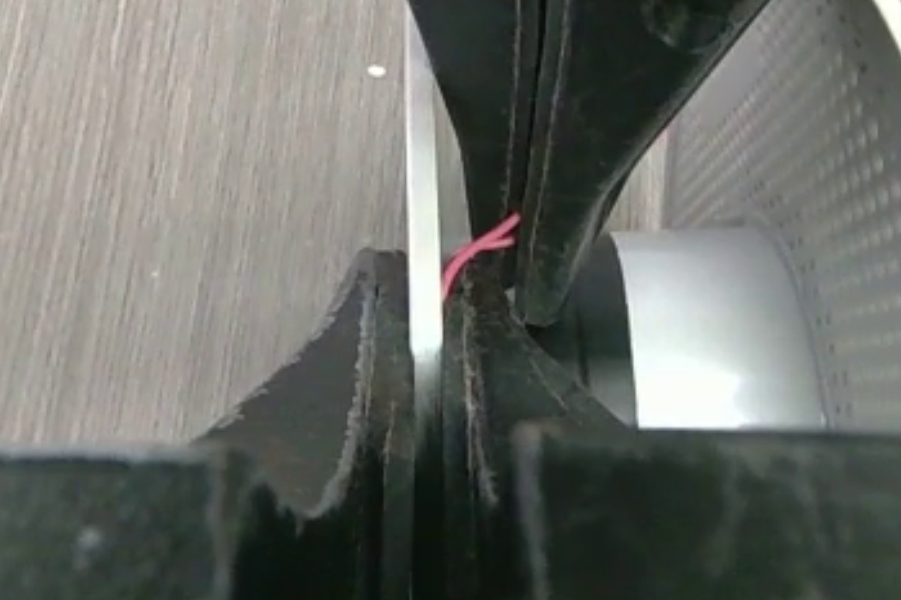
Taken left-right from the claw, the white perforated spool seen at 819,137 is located 65 mm to the right.
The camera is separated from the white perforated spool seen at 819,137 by 168 mm.
